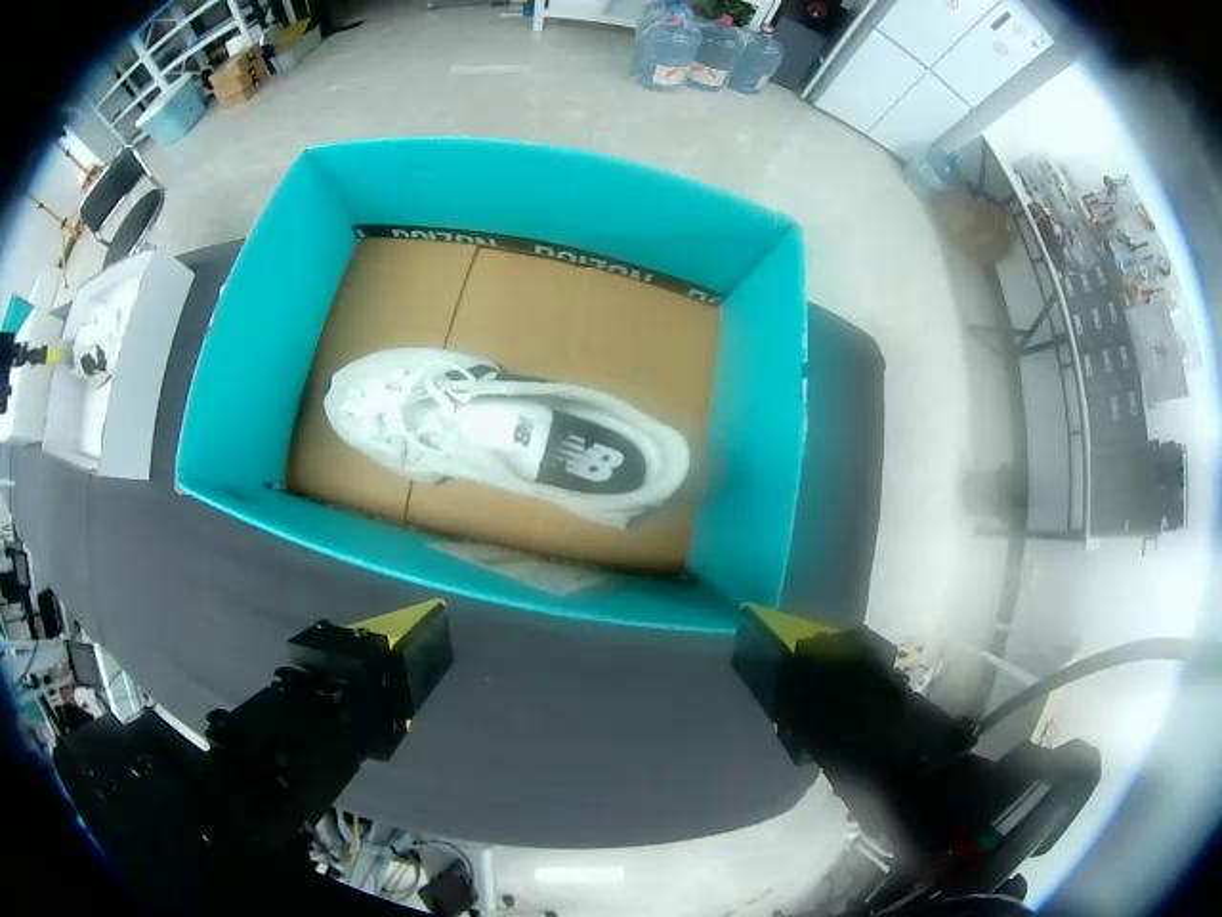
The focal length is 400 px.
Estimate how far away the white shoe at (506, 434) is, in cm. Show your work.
Physical size ≈ 7.3 cm
Edge pixels: (494, 486), (519, 378)
Size in pixels = √((519 - 494)² + (486 - 378)²) = 111 px
Distance from the camera = focal length × physical size / size in pixels = 400 × 7.3 / 111 = 26.3 cm
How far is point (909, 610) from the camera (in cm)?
40.1
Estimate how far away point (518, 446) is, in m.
0.254
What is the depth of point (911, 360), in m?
0.424
